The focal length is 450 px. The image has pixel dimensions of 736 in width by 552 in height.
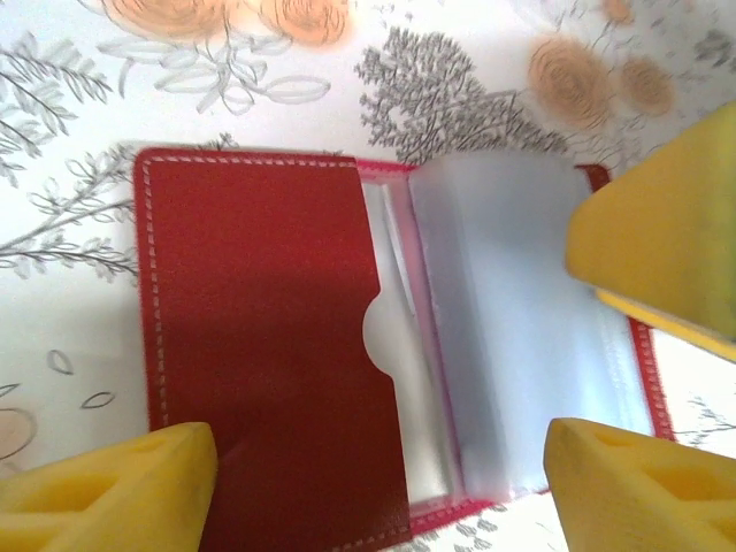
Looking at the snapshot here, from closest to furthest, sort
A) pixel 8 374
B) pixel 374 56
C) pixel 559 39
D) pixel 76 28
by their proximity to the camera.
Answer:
pixel 8 374 < pixel 76 28 < pixel 374 56 < pixel 559 39

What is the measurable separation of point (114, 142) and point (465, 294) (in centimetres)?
10.4

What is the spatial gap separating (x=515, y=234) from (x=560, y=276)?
0.020m

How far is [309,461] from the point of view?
106 mm

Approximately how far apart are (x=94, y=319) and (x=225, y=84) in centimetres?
7.5

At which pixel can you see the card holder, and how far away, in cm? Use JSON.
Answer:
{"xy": [265, 346], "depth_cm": 10.9}

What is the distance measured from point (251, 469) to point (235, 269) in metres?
0.047

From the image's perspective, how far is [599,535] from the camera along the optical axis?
2.79 inches

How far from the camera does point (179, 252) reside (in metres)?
0.108

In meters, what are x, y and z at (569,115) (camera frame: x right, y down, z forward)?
(0.077, -0.063, 0.173)

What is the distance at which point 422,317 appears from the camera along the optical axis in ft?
0.440

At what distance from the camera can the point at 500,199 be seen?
5.26 inches

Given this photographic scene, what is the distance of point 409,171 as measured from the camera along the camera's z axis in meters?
0.144

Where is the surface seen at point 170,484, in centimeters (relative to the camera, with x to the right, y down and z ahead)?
(-3.1, 3.2, 6.9)

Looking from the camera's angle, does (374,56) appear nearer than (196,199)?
No

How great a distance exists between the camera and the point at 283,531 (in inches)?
3.99

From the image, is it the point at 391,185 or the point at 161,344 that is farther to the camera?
the point at 391,185

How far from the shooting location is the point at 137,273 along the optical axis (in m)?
0.113
